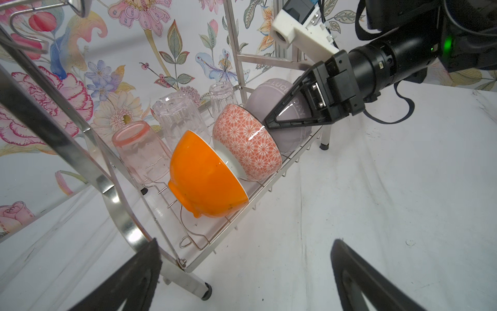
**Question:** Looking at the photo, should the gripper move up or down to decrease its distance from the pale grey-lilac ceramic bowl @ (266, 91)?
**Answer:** Up.

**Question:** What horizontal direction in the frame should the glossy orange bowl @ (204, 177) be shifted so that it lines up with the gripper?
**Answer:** Right.

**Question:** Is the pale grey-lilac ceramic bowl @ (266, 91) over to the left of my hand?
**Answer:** No.

